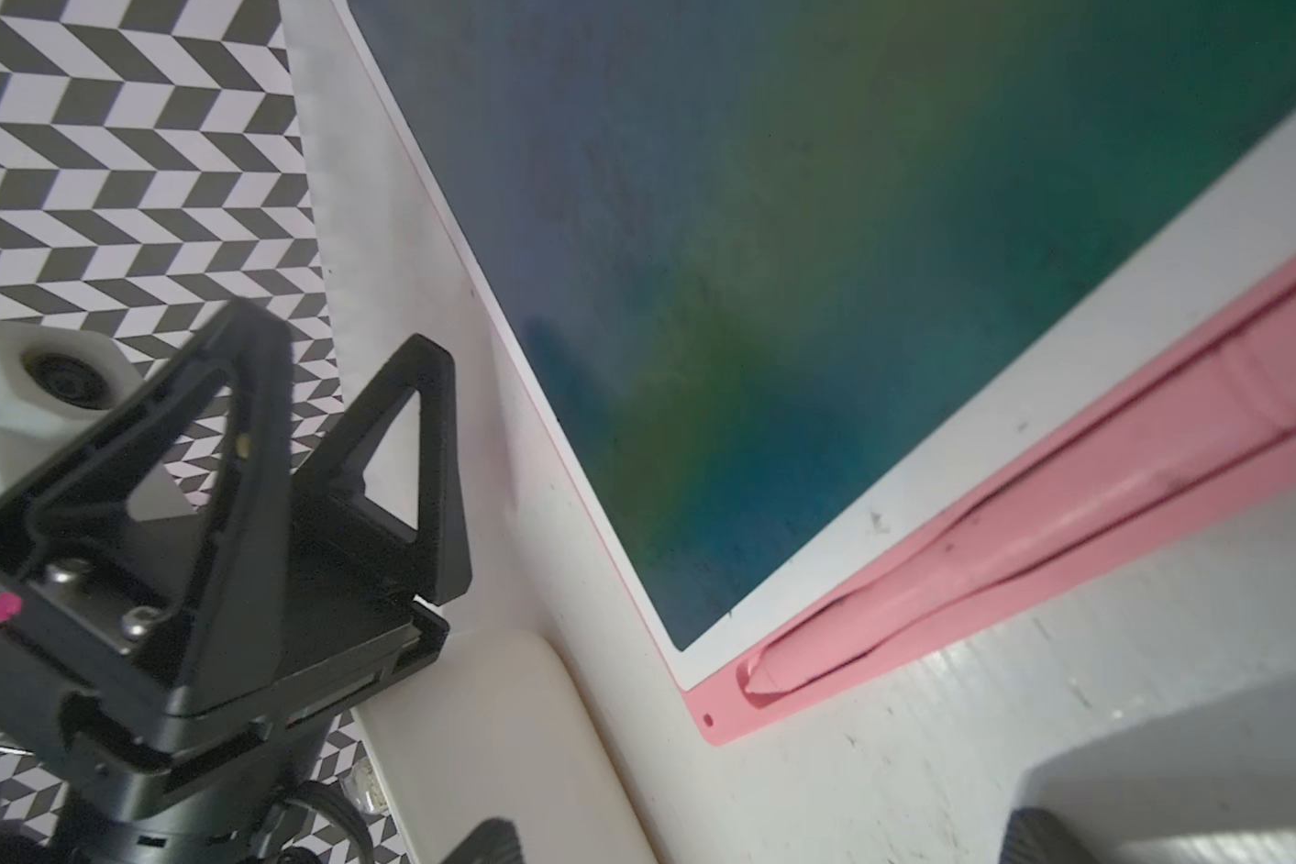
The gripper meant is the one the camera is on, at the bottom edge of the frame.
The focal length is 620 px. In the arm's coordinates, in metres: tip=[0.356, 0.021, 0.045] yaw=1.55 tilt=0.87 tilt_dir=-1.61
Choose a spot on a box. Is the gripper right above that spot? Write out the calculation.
Box: pixel (562, 781)
Where the gripper would land: (849, 720)
Error right in the picture ≈ -0.112 m
Error up in the picture ≈ -0.108 m
Picture right, in the arm's axes = (cos(yaw), sin(yaw)) = (cos(1.55), sin(1.55)) = (0.021, 1.000)
Picture up, in the arm's axes = (-sin(yaw), cos(yaw)) = (-1.000, 0.021)
Move = error right × picture right + error up × picture up = -0.112 × (0.021, 1.000) + (-0.108) × (-1.000, 0.021) = (0.106, -0.114) m
Goal = tip + move = (0.356, 0.021) + (0.106, -0.114) = (0.462, -0.093) m
Distance to move = √(0.106² + (-0.114)²) = 0.156 m
Lined up (within 0.02 m)? 0.156 ≥ 0.02, so no
